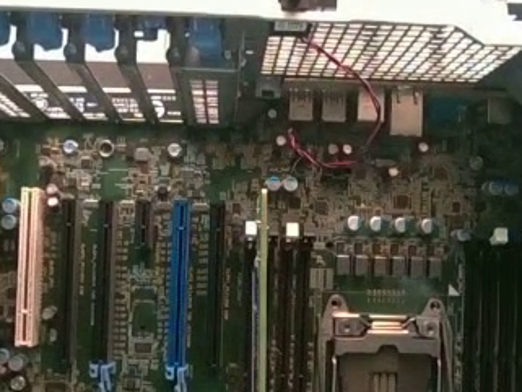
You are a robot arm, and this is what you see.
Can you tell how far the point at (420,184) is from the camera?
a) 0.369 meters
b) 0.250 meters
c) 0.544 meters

a)

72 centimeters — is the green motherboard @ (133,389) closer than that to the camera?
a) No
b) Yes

b)

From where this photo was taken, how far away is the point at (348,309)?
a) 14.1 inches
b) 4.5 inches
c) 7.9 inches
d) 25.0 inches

a)

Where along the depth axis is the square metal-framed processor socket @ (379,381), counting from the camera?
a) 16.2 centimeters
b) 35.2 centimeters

b)

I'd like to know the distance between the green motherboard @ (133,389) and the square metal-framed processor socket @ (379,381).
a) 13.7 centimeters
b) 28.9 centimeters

a)

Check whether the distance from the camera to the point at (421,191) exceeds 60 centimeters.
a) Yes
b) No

b)

